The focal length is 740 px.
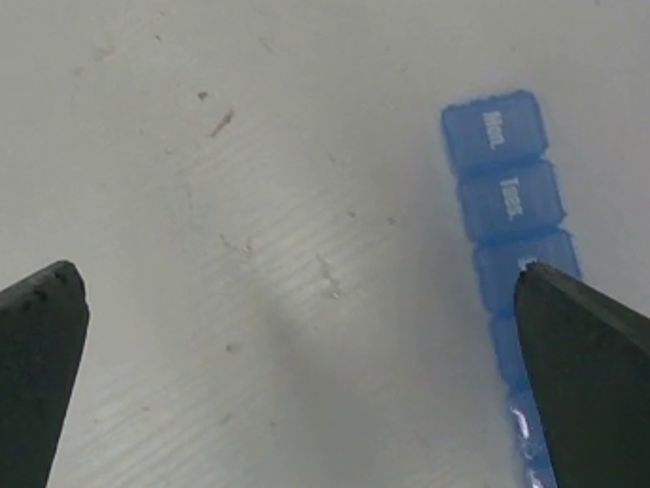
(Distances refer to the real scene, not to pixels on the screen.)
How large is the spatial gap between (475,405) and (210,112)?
16.9 centimetres

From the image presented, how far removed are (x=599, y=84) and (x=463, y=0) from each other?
0.226ft

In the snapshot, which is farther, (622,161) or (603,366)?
(622,161)

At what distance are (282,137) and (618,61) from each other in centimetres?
14.9

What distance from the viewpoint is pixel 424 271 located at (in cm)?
31.3

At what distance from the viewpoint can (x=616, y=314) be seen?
111 mm

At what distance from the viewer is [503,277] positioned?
29.2 cm

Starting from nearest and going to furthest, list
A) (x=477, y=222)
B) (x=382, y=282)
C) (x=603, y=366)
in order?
(x=603, y=366) < (x=477, y=222) < (x=382, y=282)

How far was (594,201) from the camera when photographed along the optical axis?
0.31m

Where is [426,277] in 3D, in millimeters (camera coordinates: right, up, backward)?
(42, -14, -312)

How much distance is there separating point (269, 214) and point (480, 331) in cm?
10.2

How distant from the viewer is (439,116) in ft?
1.04

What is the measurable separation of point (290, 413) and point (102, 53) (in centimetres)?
18.1

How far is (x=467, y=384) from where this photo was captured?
1.011ft

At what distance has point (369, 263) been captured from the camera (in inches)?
12.39

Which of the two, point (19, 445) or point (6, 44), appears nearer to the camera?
point (19, 445)

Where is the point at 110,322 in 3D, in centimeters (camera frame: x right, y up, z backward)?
(-9.4, -3.4, -32.2)

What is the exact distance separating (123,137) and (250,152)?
59mm

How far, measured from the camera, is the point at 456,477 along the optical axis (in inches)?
12.04

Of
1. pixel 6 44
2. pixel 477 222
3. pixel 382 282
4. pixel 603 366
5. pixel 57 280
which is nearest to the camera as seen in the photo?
pixel 603 366

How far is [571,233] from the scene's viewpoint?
30.9 centimetres

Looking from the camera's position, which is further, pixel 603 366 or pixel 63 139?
pixel 63 139

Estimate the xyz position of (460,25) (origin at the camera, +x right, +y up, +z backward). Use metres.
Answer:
(0.060, 0.096, -0.319)
